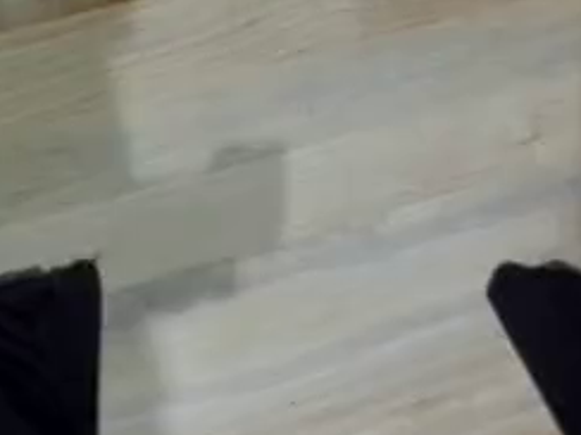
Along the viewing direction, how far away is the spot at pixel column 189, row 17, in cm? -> That's 42.7 centimetres.
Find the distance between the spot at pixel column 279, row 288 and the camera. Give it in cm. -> Close to 46.8 centimetres.
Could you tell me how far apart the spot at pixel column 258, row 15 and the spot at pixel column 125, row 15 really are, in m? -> About 0.068 metres apart.
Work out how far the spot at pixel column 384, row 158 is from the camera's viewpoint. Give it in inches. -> About 18.9 inches from the camera.
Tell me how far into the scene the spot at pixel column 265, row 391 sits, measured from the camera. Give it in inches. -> The depth is 18.6 inches.
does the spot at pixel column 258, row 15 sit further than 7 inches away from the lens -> Yep
